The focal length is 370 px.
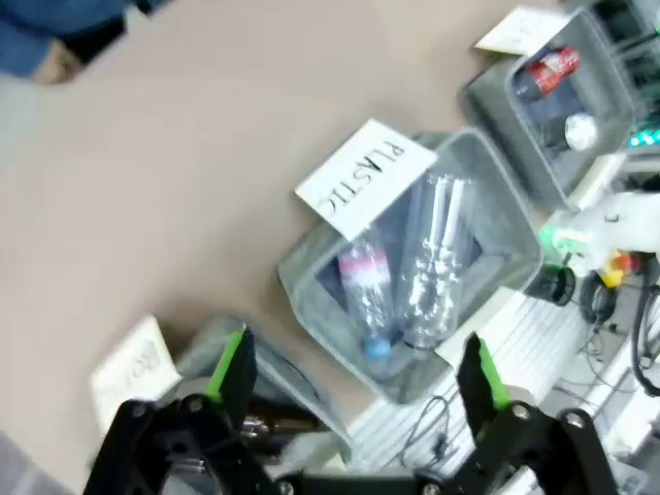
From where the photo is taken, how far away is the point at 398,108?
0.462 meters

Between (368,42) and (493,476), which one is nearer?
(493,476)

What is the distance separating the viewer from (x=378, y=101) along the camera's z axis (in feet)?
1.487

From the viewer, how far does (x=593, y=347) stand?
32.54 inches

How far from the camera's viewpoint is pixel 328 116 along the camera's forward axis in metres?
0.440

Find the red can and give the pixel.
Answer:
(547,69)

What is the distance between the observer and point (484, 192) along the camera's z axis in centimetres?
46.3

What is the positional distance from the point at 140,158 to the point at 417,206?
347 millimetres

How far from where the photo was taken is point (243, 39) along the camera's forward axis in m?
0.398

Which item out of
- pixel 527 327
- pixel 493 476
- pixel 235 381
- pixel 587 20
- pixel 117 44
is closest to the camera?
pixel 493 476

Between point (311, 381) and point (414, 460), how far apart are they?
402mm

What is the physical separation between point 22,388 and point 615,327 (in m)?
1.336

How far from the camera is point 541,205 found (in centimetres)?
48.0

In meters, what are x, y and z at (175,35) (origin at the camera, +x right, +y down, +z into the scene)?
(-0.188, -0.265, 0.375)

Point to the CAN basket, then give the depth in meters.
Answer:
(490, 101), 0.432 meters

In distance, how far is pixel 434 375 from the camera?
433 millimetres

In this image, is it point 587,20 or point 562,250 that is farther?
point 562,250

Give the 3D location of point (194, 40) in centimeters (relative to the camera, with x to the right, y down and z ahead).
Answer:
(-16.4, -25.7, 38.3)

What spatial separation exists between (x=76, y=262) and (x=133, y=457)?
39.7 centimetres
